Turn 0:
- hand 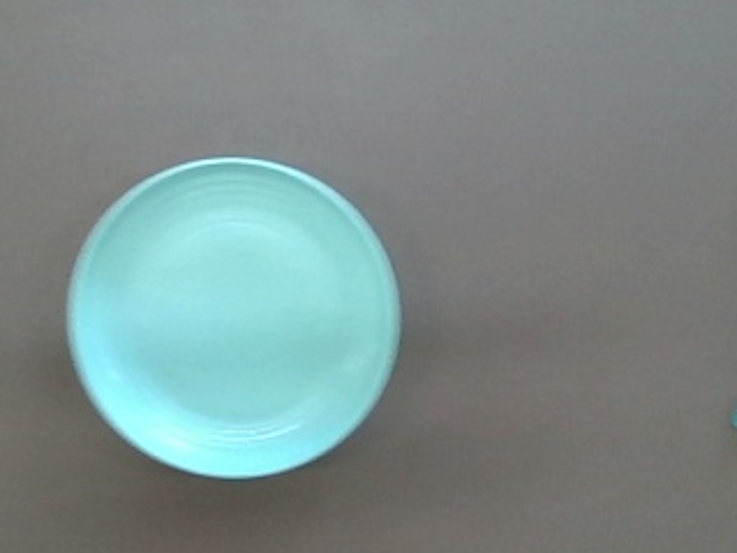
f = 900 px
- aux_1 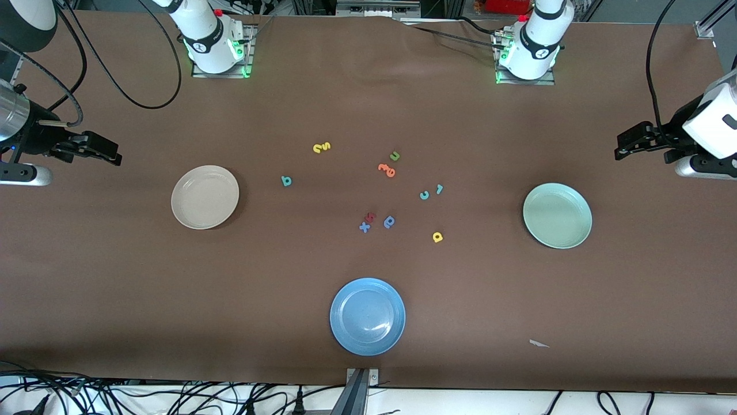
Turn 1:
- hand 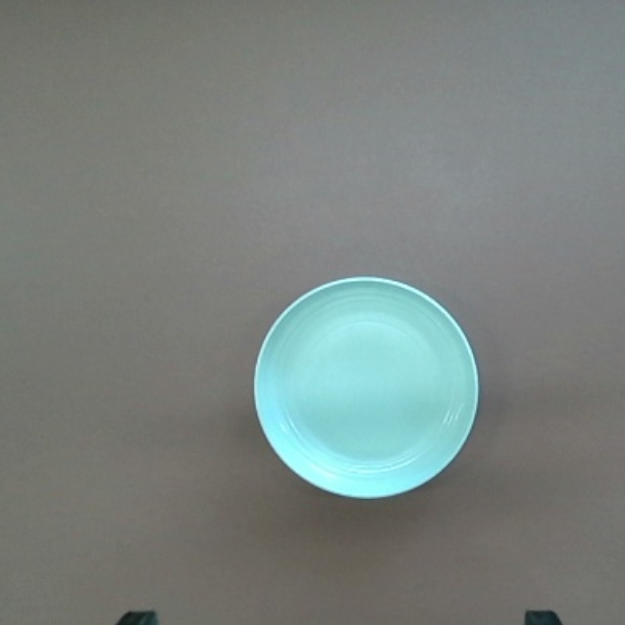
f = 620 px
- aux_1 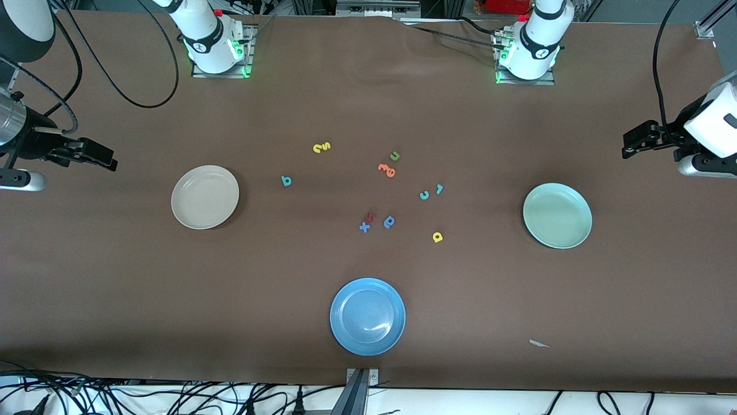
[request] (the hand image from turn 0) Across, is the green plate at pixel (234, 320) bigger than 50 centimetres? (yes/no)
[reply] no
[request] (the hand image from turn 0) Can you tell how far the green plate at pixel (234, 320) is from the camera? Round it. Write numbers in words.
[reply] fifty-seven centimetres
